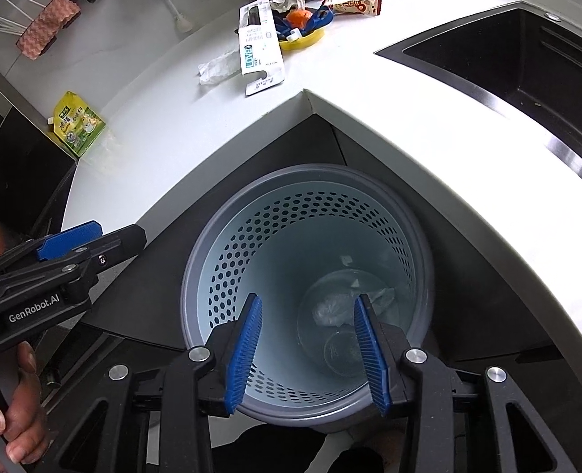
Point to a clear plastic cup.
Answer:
[342,350]

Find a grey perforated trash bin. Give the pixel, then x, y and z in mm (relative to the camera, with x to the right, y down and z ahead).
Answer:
(198,274), at (-110, 45, 314)

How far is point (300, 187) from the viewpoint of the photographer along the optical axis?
31.9cm

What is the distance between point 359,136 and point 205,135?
176mm

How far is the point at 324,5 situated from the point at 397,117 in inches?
12.81

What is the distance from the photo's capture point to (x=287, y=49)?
12.94 inches

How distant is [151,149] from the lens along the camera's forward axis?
0.347m

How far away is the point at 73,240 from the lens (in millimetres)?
163

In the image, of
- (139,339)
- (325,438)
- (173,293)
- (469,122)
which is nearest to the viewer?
(469,122)

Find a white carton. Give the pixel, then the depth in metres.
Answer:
[259, 51], 0.299 metres

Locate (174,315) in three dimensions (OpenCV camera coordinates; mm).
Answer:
(-204, 136, 437)

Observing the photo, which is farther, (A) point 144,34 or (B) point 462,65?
(A) point 144,34

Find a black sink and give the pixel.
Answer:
(553, 69)

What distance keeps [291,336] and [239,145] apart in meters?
0.332

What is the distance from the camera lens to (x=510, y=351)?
8.73 inches

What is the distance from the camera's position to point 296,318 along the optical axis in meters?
0.495

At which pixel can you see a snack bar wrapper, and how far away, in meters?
(354,5), 0.314 meters

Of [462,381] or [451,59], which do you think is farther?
[451,59]

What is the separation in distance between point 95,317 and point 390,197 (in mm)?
449

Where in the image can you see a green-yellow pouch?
(78,125)

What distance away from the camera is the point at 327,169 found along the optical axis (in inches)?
11.18

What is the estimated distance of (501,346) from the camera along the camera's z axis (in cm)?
23.7

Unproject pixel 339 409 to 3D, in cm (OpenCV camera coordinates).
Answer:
(3.6, 13.6, 18.3)
